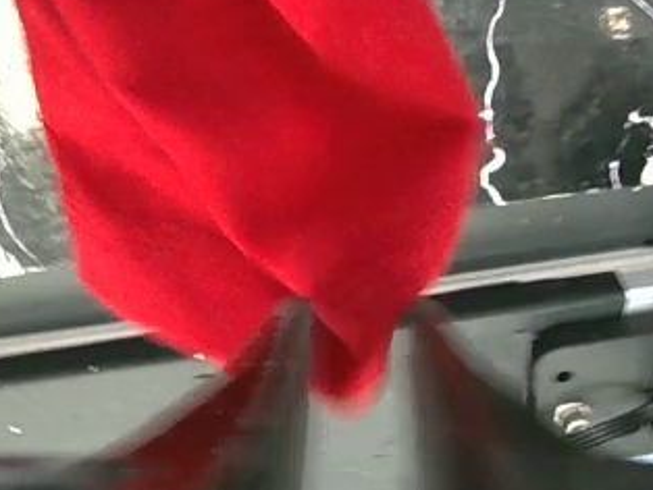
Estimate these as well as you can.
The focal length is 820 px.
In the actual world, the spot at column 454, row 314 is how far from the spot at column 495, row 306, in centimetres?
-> 1.4 centimetres
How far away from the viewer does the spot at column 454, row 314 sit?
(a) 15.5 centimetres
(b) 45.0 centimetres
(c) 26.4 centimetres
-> c
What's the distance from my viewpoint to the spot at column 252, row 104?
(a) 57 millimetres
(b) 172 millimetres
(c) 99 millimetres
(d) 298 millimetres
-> b
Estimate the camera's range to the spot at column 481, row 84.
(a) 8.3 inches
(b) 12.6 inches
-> a
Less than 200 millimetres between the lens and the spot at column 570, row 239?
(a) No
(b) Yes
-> a
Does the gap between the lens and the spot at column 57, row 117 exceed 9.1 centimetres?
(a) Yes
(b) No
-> a
